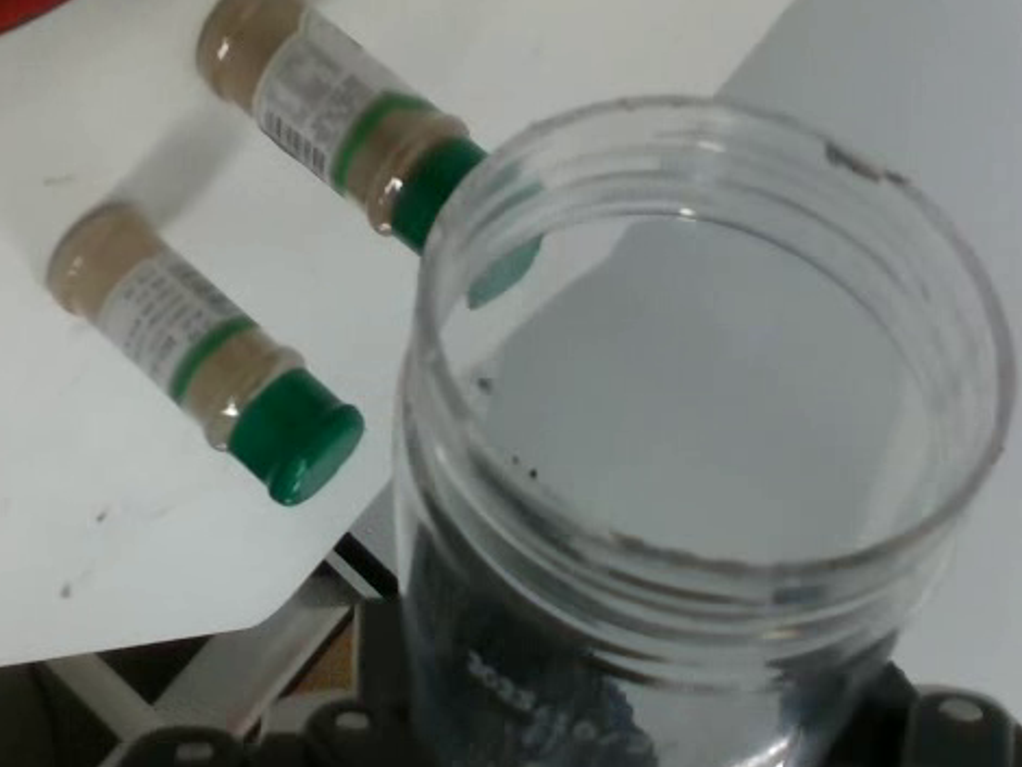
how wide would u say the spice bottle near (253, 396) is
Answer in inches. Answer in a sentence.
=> The span of the spice bottle near (253, 396) from edge to edge is 1.3 inches.
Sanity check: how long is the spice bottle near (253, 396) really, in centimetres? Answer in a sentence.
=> Tip to tip, the spice bottle near (253, 396) measures about 10.6 centimetres.
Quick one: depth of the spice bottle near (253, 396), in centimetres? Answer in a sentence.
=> Seen from the camera, the spice bottle near (253, 396) lies at a depth of 37.2 centimetres.
